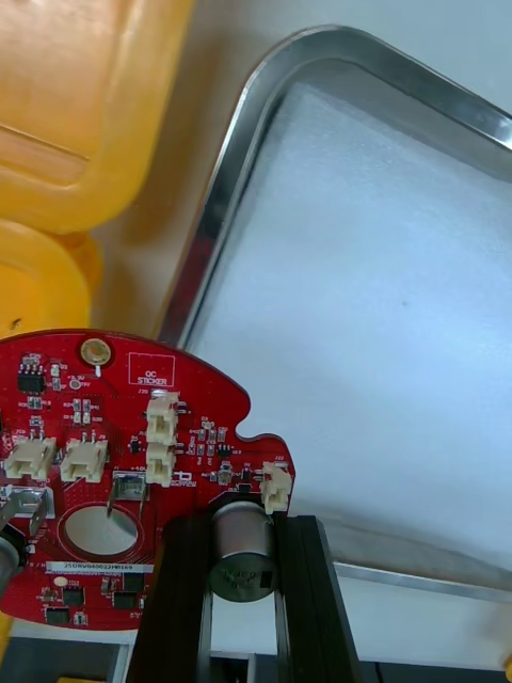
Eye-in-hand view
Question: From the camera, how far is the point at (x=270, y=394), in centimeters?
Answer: Estimated at 23.7 centimeters.

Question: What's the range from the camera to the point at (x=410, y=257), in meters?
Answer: Looks like 0.220 meters.

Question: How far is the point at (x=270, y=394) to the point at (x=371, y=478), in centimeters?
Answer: Around 9.9 centimeters.

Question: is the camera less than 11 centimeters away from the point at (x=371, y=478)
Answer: No

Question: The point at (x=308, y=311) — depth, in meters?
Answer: Looks like 0.222 meters.

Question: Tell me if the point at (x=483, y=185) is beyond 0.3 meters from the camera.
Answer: No

